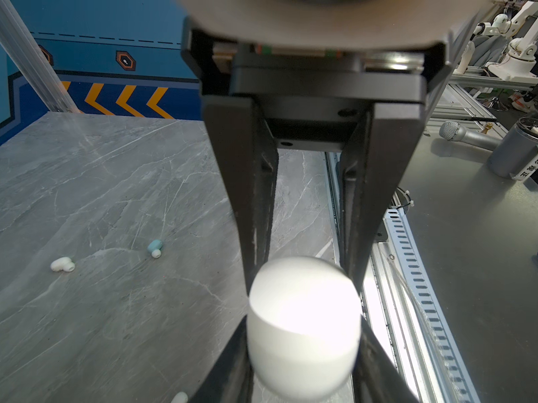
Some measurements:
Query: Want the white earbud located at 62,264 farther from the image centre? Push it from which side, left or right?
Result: Right
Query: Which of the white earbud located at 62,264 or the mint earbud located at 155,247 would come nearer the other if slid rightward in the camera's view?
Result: The white earbud
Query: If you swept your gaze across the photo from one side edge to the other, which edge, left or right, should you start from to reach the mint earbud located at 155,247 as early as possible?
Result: Left
